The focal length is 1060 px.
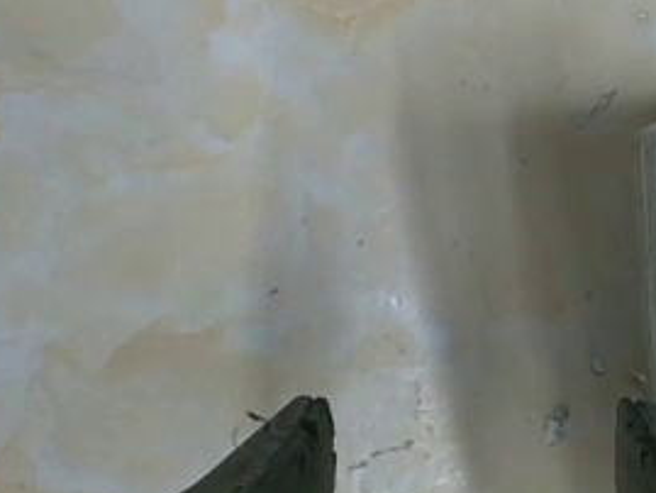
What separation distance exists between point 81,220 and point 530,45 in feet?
0.296

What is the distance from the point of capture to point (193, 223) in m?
0.190

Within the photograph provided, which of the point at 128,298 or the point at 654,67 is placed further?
the point at 654,67

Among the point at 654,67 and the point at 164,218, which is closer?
the point at 164,218

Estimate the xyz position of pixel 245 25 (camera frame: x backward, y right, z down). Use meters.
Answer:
(-0.191, -0.014, -0.039)

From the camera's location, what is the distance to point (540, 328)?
20.8 centimetres

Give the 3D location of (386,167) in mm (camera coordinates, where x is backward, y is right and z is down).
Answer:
(-198, 11, -15)

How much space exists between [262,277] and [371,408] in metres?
0.033

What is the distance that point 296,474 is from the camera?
0.116 metres

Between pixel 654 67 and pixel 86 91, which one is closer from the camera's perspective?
pixel 86 91

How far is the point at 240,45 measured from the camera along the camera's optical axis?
191 millimetres

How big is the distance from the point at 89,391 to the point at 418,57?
0.277ft

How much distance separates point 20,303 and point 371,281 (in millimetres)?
61

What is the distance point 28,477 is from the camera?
184 mm

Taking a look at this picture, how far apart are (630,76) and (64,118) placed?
0.110m

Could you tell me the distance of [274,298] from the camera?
19.4cm

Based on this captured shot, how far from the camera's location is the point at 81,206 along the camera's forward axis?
18.5 cm

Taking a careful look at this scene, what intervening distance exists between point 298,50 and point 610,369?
3.54 inches

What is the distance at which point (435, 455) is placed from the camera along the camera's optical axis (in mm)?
203

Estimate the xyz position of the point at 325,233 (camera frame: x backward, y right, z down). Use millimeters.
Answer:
(-196, 0, -2)

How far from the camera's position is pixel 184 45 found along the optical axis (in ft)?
0.618
